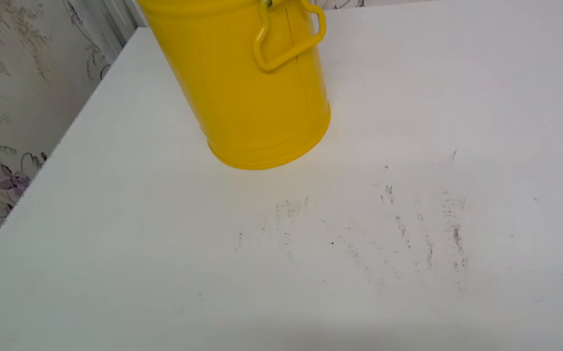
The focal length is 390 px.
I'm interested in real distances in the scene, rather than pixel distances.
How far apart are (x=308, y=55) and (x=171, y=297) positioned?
15.1cm

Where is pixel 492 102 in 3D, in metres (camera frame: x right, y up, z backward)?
(0.149, 0.049, -0.258)

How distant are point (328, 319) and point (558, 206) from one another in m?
0.14

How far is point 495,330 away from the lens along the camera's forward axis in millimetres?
153

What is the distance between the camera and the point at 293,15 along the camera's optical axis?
22.4 centimetres

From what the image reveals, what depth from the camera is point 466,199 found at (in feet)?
0.68

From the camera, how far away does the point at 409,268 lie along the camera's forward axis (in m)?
0.19

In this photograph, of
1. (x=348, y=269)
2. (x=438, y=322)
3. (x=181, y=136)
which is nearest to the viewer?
(x=438, y=322)

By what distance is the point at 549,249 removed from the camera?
170 mm

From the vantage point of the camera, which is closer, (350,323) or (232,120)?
(350,323)

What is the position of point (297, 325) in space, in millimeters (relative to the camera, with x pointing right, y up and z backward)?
(8, -69, -184)

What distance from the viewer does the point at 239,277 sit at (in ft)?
0.70

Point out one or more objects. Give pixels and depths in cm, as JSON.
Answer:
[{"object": "yellow tin", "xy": [242, 64], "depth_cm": 22.7}]

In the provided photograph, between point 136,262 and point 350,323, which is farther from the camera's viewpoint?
point 136,262

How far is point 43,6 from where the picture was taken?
0.41 meters

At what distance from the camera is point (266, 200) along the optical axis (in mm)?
249

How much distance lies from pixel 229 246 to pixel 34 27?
0.963 ft

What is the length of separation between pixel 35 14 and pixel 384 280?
38.2cm
